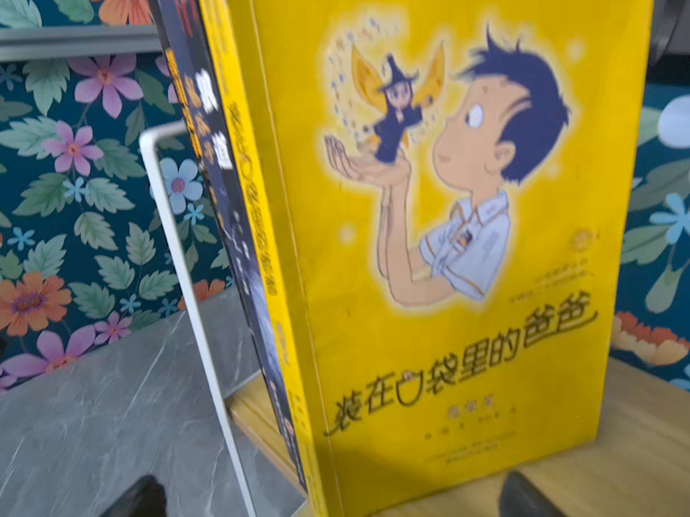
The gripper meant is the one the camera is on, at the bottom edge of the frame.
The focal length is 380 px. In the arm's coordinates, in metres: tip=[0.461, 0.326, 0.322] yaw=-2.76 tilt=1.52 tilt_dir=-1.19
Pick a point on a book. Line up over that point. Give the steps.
Book: at (429, 87)
Where the gripper would land: below the image
Error right in the image ≈ 0.035 m
Error up in the image ≈ 0.080 m
Image right, in the arm's axes = (cos(yaw), sin(yaw)) = (cos(-2.76), sin(-2.76)) = (-0.928, -0.372)
Image up, in the arm's axes = (-sin(yaw), cos(yaw)) = (0.372, -0.928)
Move = error right × image right + error up × image up = 0.035 × (-0.928, -0.372) + 0.080 × (0.372, -0.928) = (-0.003, -0.087) m
Goal = tip + move = (0.461, 0.326) + (-0.003, -0.087) = (0.458, 0.239) m
Length of the move = √((-0.003)² + (-0.087)²) = 0.087 m
Lined up before the move (within 0.02 m)? 0.087 ≥ 0.02, so no
